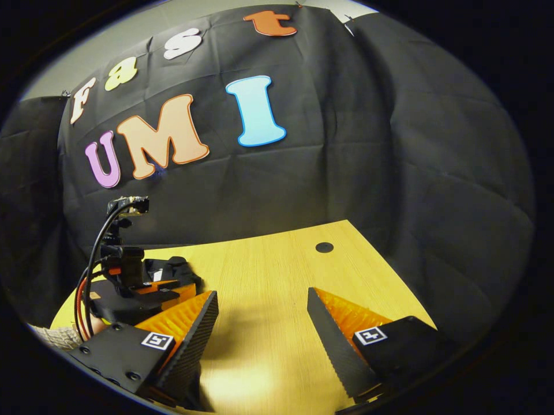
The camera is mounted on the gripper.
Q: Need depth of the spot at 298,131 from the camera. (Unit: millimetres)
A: It's 615 mm away.
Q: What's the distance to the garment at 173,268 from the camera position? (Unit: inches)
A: Around 18 in.
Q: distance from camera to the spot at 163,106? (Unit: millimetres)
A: Approximately 555 mm.
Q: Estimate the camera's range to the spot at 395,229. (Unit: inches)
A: About 30 in from the camera.
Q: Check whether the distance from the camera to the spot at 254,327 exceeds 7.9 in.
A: yes
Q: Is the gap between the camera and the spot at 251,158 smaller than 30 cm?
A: no
